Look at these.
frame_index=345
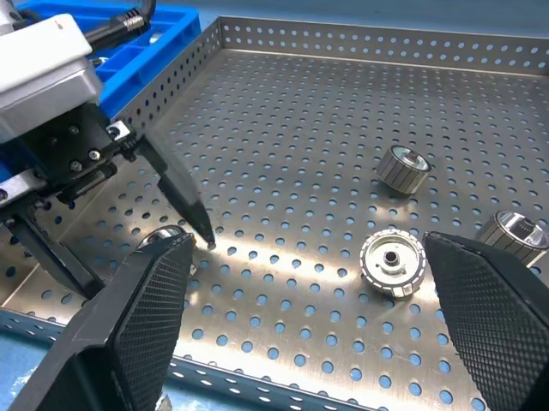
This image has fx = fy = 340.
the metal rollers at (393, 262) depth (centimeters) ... 20
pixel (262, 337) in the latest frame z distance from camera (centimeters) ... 20
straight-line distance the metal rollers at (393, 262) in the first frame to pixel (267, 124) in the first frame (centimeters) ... 20
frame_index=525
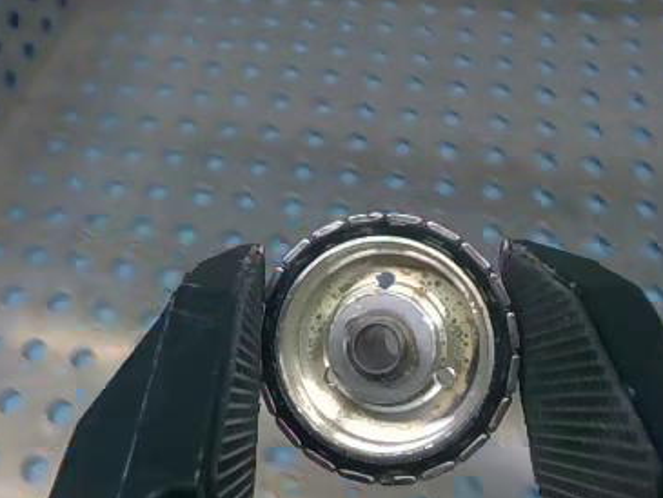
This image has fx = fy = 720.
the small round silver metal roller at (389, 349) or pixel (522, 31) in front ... small round silver metal roller at (389, 349)
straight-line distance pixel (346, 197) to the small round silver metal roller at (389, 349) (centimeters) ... 14
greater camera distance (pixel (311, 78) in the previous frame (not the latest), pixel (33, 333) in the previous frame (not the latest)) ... pixel (311, 78) in the previous frame (not the latest)
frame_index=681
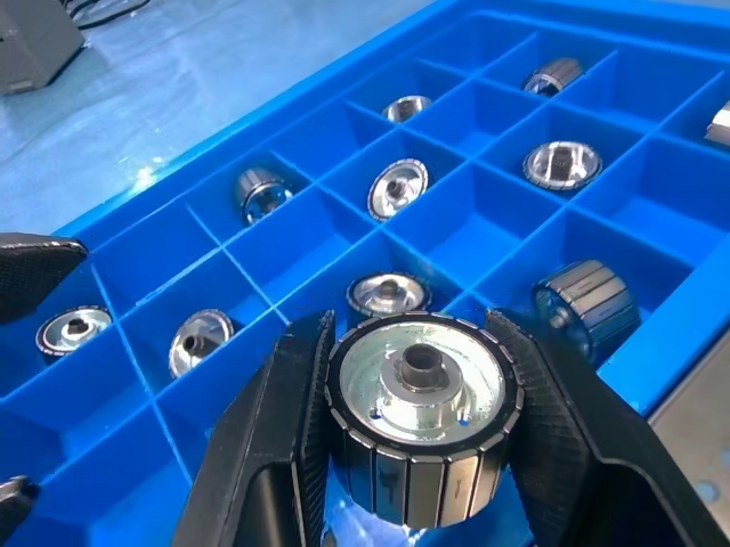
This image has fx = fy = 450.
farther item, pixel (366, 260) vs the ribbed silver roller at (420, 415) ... pixel (366, 260)
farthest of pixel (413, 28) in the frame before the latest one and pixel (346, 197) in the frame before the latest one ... pixel (413, 28) in the frame before the latest one
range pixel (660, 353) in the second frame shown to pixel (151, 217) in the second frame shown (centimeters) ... 18
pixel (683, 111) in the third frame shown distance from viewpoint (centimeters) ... 19
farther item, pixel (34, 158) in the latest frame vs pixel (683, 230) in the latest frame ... pixel (34, 158) in the latest frame
